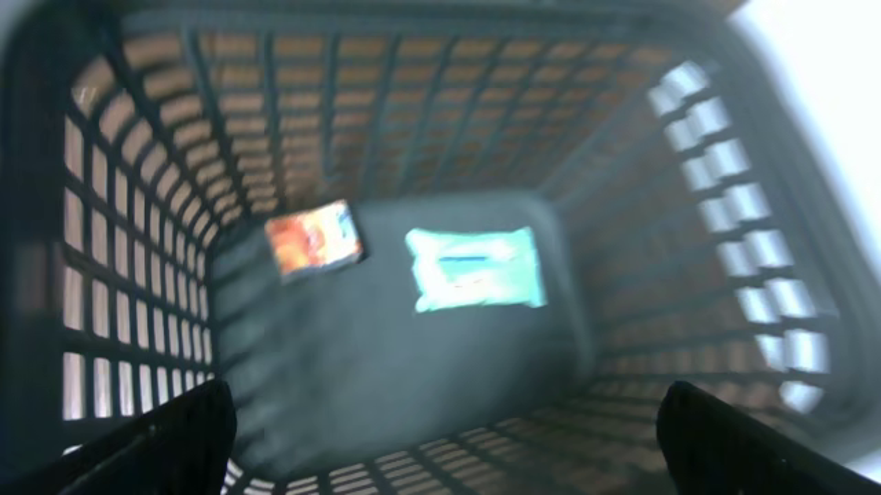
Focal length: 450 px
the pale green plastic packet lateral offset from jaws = Right 0.031 metres.
